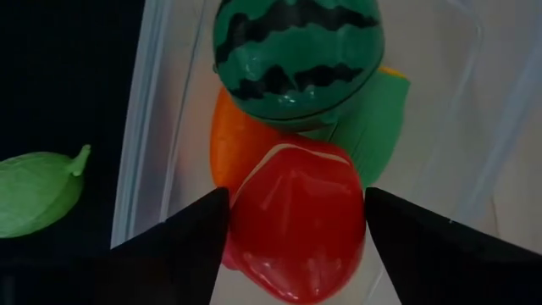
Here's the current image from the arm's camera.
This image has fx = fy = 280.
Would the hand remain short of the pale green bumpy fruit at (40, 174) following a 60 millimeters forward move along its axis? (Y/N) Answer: N
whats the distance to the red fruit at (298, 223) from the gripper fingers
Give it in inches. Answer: 0.5 inches
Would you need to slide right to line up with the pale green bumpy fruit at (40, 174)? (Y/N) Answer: N
